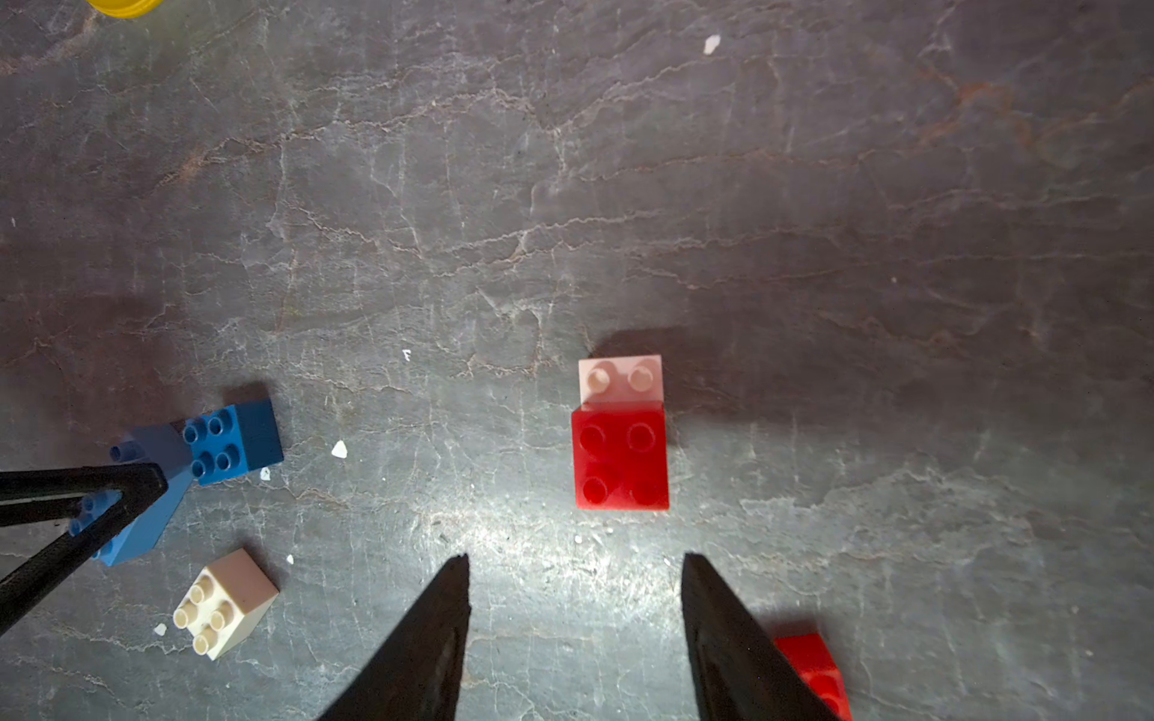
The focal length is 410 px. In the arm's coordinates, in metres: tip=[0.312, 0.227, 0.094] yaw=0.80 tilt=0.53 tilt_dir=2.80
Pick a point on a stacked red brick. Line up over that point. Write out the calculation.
Stacked red brick: pixel (620, 458)
Spot straight below the gripper: (601, 517)
Error right in the picture ≈ 0.006 m
Error up in the picture ≈ 0.018 m
Picture right, in the arm's axes = (cos(yaw), sin(yaw)) = (cos(0.80), sin(0.80)) = (0.697, 0.717)
Picture up, in the arm's axes = (-sin(yaw), cos(yaw)) = (-0.717, 0.697)
Move = error right · picture right + error up · picture up = 0.006 · (0.697, 0.717) + 0.018 · (-0.717, 0.697) = (-0.009, 0.017) m
Goal = tip + move = (0.312, 0.227) + (-0.009, 0.017) = (0.303, 0.244) m
Distance to move = √((-0.009)² + 0.017²) = 0.019 m
Lined up already (within 0.02 m)? 0.019 < 0.02, so yes
